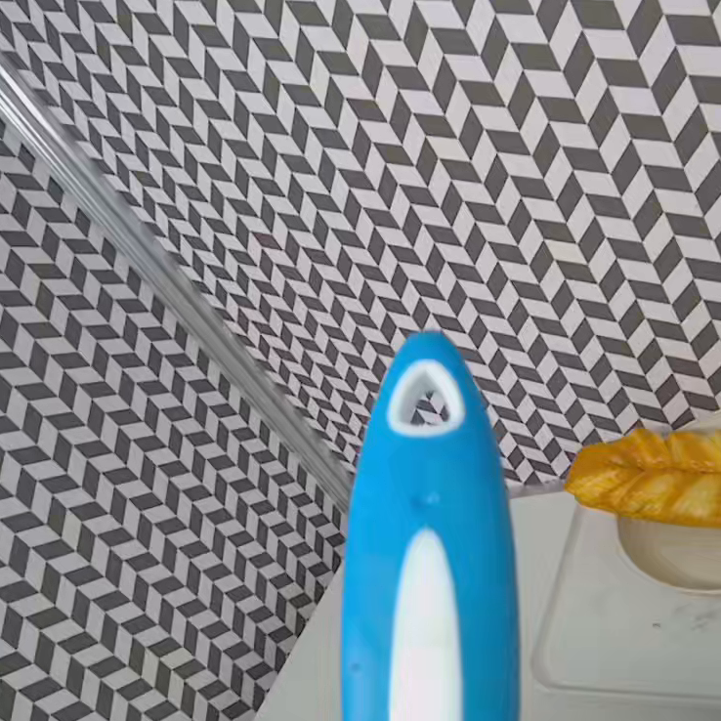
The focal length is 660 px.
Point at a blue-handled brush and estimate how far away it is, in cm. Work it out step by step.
Position in the image: (429, 595)
Endpoints: (343, 655), (517, 655)
Span in pixels = 517 − 343 = 174 px
True span ≈ 2.0 cm
Depth = focal length × true span / span in pixels = 660 × 2.0 / 174 = 7.6 cm
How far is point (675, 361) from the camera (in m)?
0.571
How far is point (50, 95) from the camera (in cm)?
68.6
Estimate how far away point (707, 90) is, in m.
0.432
